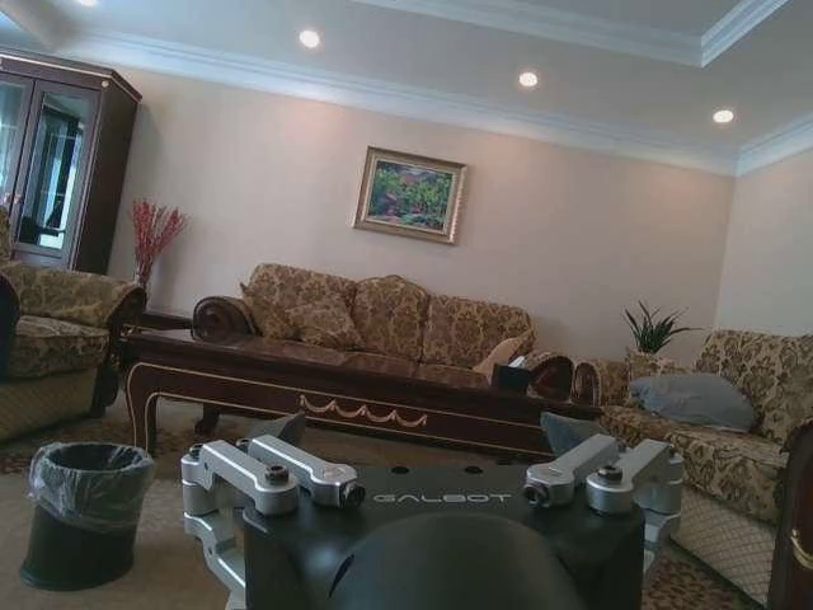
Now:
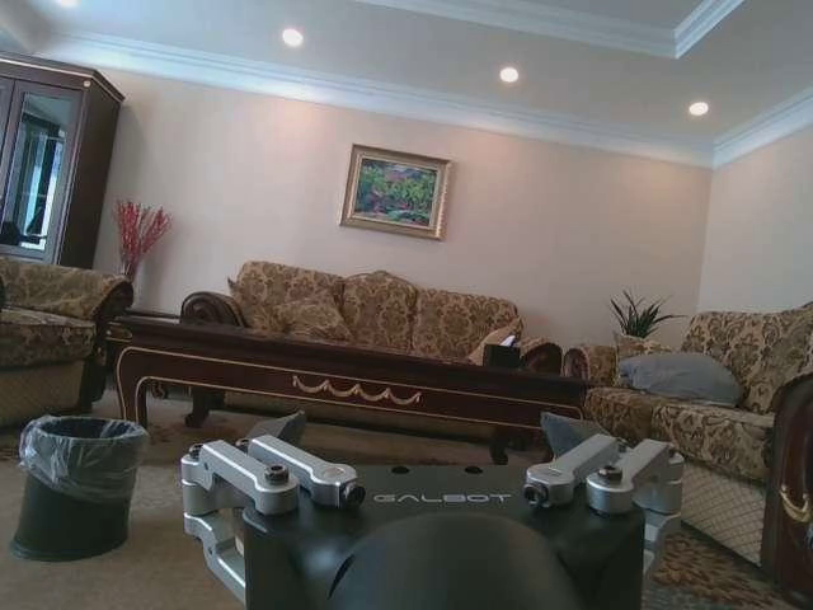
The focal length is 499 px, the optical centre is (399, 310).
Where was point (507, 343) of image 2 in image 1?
[516, 364]
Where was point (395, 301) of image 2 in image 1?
[407, 307]
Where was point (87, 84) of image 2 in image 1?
[105, 84]
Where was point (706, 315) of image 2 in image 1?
[723, 334]
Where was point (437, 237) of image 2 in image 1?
[451, 241]
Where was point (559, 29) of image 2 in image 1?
[581, 36]
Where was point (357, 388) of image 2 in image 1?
[364, 409]
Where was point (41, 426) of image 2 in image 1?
[50, 455]
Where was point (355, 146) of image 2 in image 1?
[370, 149]
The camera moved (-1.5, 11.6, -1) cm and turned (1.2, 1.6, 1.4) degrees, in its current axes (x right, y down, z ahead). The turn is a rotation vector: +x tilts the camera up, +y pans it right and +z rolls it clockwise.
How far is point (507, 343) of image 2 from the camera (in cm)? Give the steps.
Same point in image 1: (516, 364)
Lens distortion: small
Corrected for the turn = (516, 364) rotated by (-1.2, -1.6, -1.4) degrees = (503, 372)
Shift in y = 372 - 343 = 29 px
Pixels from centre = 372 - 310 = 62 px
Depth = (focal length · move down - pixels from centre · move ahead) / shift = (499 · 11.6 - 62 · (-1)) / 29 = (5788.4 - (-62)) / 29 = 5850.4 / 29 = 201.7 cm
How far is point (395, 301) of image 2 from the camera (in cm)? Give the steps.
Same point in image 1: (407, 307)
Lens distortion: small
Corrected for the turn = (407, 307) rotated by (-1.2, -1.6, -1.4) degrees = (393, 317)
Shift in y = 317 - 301 = 16 px
Pixels from centre = 317 - 310 = 7 px
Depth = (focal length · move down - pixels from centre · move ahead) / shift = (499 · 11.6 - 7 · (-1)) / 16 = (5788.4 - (-7)) / 16 = 5795.4 / 16 = 362.2 cm
